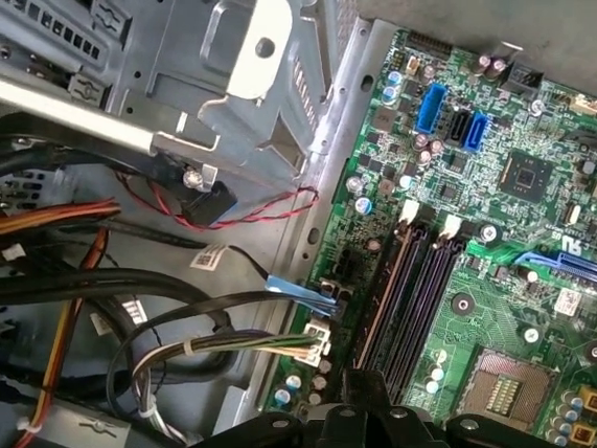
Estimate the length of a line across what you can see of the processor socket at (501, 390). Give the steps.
Physical span ≈ 4.3 cm
Edges: (468, 379), (543, 405)
Span in pixels = √((543 - 468)² + (405 - 379)²) = 79 px
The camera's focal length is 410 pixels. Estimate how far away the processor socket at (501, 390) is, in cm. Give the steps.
Depth = focal length · physical span / span in pixels = 410 · 4.3 / 79 = 22.3 cm
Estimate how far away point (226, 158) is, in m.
0.091
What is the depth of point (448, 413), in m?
0.221
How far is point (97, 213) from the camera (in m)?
0.187
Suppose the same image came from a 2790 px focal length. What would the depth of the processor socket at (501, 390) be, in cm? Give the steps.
Depth = focal length · physical span / span in pixels = 2790 · 4.3 / 79 = 151.9 cm
